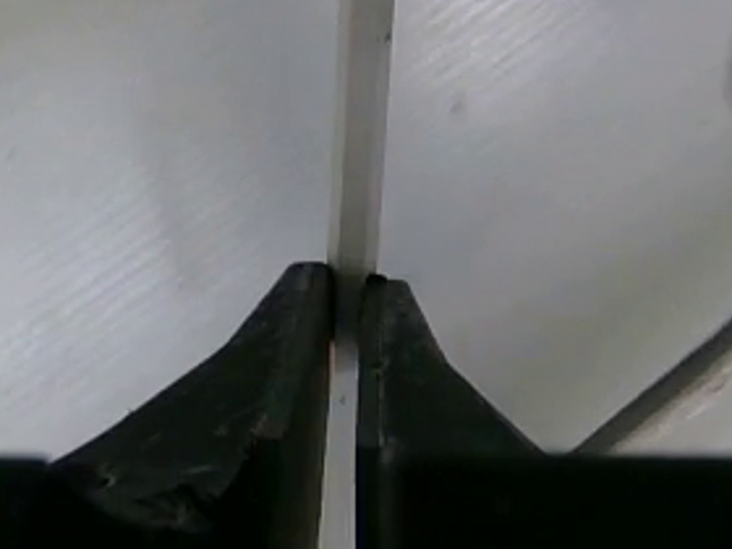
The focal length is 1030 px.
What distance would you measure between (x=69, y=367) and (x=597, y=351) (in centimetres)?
14.2

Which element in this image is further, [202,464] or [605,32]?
[605,32]

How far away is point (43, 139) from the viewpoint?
0.212 m

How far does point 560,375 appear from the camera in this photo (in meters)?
0.286

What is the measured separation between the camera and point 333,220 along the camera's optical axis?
0.783ft

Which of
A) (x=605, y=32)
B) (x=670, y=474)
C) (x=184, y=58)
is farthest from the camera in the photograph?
(x=605, y=32)

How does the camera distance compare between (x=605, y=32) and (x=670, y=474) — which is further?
(x=605, y=32)

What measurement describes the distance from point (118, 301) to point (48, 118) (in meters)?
0.045

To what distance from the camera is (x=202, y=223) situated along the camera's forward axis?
0.762ft

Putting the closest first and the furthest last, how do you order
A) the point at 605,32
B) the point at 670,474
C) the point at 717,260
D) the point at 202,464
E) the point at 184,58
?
1. the point at 670,474
2. the point at 202,464
3. the point at 184,58
4. the point at 605,32
5. the point at 717,260

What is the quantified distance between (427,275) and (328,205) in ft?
0.112

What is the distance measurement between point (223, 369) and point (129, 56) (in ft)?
0.414

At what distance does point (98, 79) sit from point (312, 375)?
11.9 centimetres

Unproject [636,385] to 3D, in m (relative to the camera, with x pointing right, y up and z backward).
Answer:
(0.078, -0.032, -0.298)

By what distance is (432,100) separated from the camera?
241 mm

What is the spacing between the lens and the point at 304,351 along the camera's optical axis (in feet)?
0.366

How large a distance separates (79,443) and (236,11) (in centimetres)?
10.5

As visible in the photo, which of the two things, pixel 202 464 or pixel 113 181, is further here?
pixel 113 181

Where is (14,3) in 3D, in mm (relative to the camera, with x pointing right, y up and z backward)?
(-70, 54, -200)

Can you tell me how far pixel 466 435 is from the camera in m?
0.088

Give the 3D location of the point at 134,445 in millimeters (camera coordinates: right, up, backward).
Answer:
(-19, -14, -85)

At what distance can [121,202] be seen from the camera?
0.734 feet

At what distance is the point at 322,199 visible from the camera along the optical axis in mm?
240
